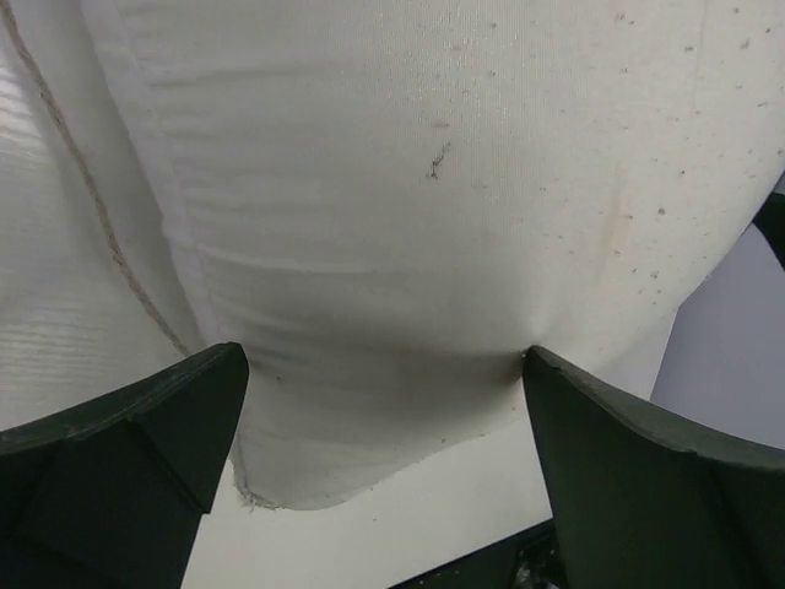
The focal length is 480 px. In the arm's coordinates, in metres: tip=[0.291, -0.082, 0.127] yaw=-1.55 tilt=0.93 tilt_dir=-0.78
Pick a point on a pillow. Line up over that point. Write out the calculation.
Pillow: at (405, 195)
Spot straight below the gripper: (383, 351)
Gap right in the picture ~ -0.007 m (as if seen from straight overhead; perspective puts the point's pixel right of the landing spot)
Gap up in the picture ~ 0.049 m
Picture right, in the arm's axes = (cos(yaw), sin(yaw)) = (cos(-1.55), sin(-1.55)) = (0.021, -1.000)
Picture up, in the arm's axes = (-sin(yaw), cos(yaw)) = (1.000, 0.021)
Move = gap right * picture right + gap up * picture up = -0.007 * (0.021, -1.000) + 0.049 * (1.000, 0.021) = (0.049, 0.008) m
Target = tip + move = (0.291, -0.082) + (0.049, 0.008) = (0.340, -0.074) m
Length of the move = sqrt(0.049**2 + 0.008**2) = 0.050 m
Lined up before the move (within 0.02 m)? 0.050 >= 0.02, so no
